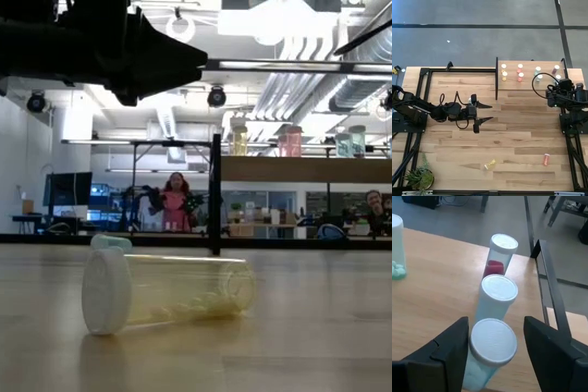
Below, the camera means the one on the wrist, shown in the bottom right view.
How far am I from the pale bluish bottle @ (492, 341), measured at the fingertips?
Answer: 0.020m
